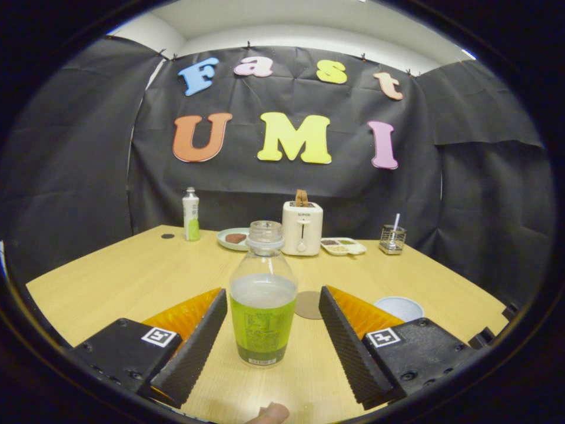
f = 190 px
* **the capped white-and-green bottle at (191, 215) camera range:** 24 in
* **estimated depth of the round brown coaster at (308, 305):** 12 in
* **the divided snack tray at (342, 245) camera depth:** 25 in
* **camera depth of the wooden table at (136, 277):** 12 in
